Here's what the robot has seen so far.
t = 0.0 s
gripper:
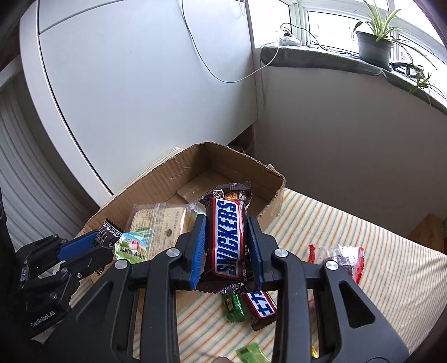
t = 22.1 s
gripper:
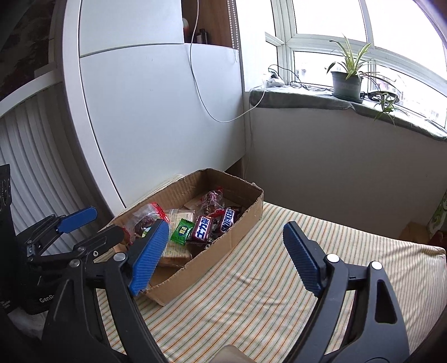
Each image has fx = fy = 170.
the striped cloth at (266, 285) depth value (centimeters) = 21
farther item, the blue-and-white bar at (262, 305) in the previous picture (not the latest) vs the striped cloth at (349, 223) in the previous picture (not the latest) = striped cloth
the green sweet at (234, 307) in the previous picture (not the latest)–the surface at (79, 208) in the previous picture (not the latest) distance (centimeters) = 48
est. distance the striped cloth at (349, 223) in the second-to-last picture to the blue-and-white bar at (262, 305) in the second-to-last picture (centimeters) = 17
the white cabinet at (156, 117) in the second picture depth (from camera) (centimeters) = 41
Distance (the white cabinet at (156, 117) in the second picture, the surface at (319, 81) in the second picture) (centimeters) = 128
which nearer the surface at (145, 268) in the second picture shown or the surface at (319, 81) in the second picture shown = surface at (145, 268) in the second picture shown
